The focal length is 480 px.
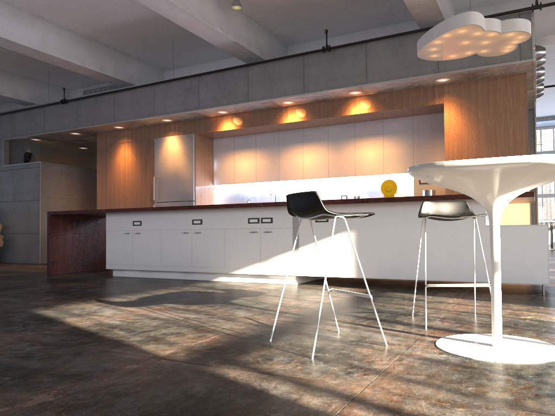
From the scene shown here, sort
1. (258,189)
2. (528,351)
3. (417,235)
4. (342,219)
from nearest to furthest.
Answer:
(528,351), (417,235), (342,219), (258,189)

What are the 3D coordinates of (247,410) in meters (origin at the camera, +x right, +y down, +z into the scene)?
(-0.17, 0.67, 1.66)

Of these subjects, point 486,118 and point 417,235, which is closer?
point 417,235

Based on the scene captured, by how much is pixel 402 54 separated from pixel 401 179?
2078mm

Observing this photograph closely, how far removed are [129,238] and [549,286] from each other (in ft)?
17.4

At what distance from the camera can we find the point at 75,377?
2064mm

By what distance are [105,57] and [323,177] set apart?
4.46 m

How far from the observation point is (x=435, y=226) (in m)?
4.84

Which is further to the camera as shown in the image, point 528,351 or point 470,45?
point 470,45

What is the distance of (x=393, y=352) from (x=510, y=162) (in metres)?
1.08

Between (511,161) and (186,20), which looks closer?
(511,161)

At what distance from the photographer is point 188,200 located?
8852mm

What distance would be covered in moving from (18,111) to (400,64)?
8.25m

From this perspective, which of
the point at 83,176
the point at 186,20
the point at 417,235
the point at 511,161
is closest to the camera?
the point at 511,161

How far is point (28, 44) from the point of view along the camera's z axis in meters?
7.30

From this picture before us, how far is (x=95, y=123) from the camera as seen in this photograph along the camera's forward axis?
368 inches

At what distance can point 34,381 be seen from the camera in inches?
79.7

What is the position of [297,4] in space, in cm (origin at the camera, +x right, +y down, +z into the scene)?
(0, -316, 708)

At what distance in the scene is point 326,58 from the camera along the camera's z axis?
7.18 meters

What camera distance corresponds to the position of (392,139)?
777cm

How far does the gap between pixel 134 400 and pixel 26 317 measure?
2.27 meters

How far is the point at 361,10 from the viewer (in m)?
7.29

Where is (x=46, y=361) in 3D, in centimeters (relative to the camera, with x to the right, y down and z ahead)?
(-122, 70, 233)
